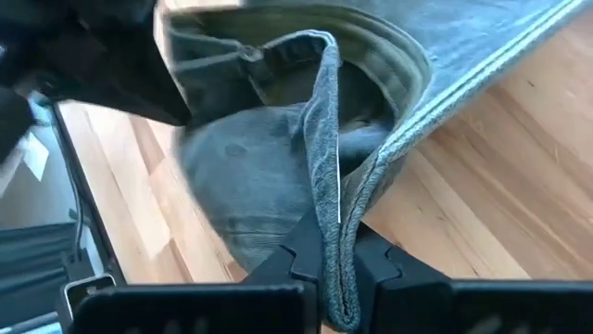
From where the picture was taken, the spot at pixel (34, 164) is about 240 centimeters away.
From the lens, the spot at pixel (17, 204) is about 254 centimeters away.
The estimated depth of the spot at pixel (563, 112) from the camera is 15 centimeters.
